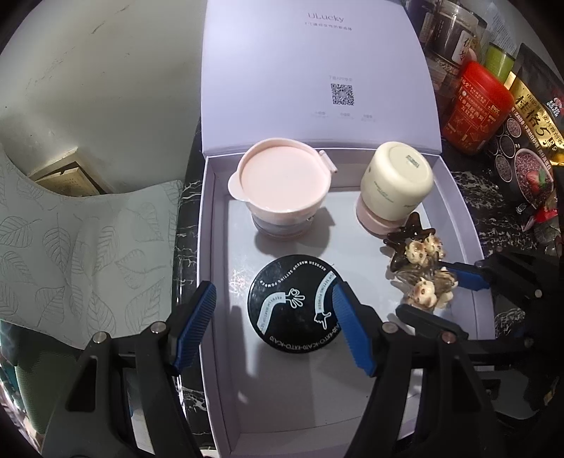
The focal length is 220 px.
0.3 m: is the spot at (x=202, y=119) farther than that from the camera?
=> no
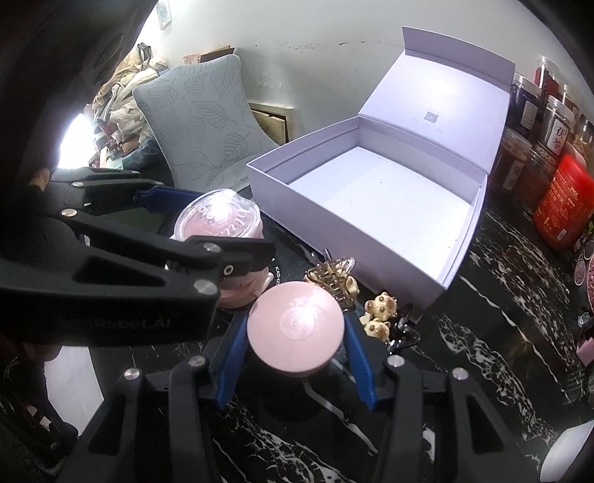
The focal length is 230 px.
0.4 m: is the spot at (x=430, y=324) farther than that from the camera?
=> no
